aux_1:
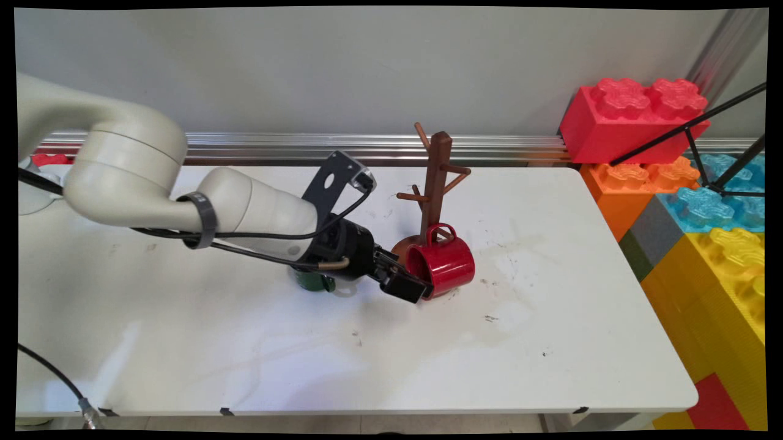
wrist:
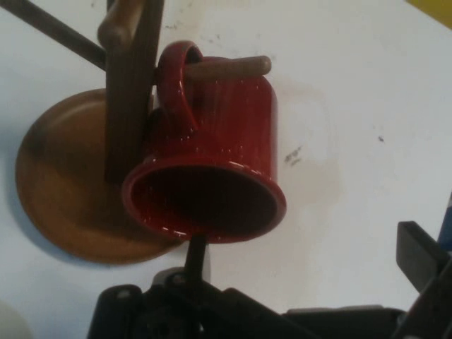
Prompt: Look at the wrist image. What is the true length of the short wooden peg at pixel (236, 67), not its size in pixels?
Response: That's around 4.5 cm.

